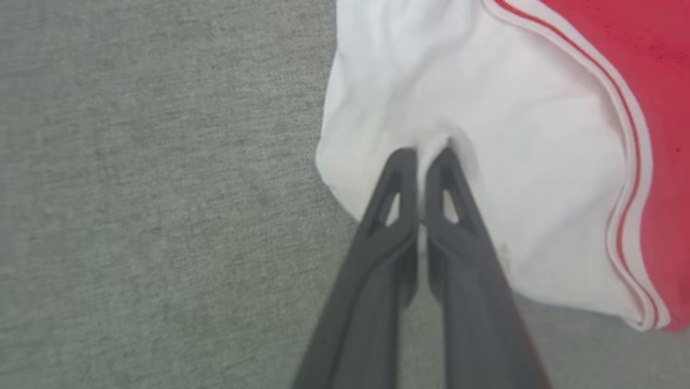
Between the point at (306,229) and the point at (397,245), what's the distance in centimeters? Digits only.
8

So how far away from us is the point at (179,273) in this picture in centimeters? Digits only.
16

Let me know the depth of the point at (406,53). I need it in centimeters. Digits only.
16

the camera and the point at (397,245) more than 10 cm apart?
no

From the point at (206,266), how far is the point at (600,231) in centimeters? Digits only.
13

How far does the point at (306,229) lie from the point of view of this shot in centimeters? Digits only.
16

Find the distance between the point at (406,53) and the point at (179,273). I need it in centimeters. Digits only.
10

